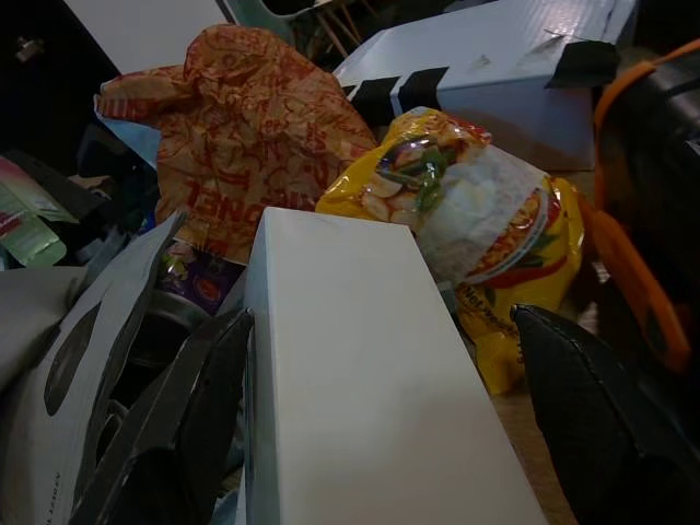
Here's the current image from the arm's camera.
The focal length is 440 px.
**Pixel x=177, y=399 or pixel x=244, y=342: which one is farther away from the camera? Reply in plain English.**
Between pixel x=244, y=342 and pixel x=177, y=399, the one that lies farther from the camera is pixel x=244, y=342.

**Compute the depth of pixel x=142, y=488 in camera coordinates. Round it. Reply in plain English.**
The estimated depth of pixel x=142, y=488 from the camera is 6 cm.

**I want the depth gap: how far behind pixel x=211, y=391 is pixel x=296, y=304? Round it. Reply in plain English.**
How much farther pixel x=296, y=304 is than pixel x=211, y=391 from the camera: 3 cm.

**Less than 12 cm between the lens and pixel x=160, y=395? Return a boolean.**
True

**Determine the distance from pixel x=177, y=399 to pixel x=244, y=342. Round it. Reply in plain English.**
Taking depth into account, pixel x=177, y=399 and pixel x=244, y=342 are 2 cm apart.

